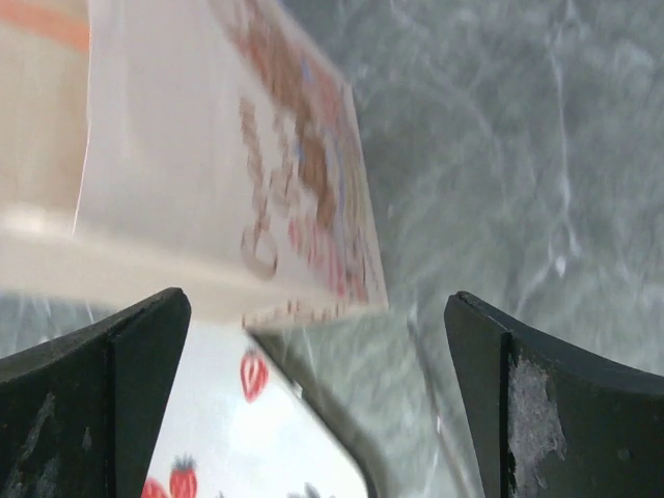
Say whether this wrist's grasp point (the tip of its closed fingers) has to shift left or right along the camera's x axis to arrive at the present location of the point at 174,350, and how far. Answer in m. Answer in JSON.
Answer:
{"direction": "left", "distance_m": 0.044}

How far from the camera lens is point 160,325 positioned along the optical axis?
13.1 centimetres

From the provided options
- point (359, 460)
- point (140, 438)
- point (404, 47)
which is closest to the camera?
point (140, 438)

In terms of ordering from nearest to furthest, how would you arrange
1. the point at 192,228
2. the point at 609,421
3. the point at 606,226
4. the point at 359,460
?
the point at 609,421 → the point at 192,228 → the point at 606,226 → the point at 359,460

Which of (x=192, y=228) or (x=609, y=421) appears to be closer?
(x=609, y=421)

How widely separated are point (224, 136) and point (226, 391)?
0.28m

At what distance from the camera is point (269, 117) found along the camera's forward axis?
0.23 metres

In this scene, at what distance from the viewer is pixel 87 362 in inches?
3.66

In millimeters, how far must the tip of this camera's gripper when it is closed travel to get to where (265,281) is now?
60

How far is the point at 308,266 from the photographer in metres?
0.24

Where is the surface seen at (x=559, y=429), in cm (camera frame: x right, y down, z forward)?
(3.9, 3.1, 7.6)

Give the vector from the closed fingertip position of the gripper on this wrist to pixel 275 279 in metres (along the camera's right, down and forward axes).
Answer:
(-0.021, -0.004, 0.058)

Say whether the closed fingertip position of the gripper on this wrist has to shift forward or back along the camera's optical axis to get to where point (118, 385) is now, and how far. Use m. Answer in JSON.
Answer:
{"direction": "back", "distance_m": 0.044}

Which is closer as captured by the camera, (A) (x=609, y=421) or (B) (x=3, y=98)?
(A) (x=609, y=421)

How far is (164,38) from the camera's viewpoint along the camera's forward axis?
0.531ft

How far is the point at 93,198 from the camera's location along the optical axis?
0.12 metres

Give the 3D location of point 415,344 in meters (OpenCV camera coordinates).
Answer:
(0.063, 0.072, 0.340)

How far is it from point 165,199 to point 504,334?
108 mm

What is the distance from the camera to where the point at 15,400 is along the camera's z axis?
72 mm

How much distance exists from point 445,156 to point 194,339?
276mm

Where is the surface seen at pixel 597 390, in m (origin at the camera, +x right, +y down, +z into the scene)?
(0.039, 0.021, 0.066)

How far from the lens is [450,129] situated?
0.37 meters

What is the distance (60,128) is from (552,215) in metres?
0.32

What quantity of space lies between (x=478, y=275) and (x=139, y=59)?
0.872 feet

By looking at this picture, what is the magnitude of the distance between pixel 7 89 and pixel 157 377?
19.5cm

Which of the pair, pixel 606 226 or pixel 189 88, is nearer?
pixel 189 88

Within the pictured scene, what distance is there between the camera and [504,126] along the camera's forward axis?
0.35 m
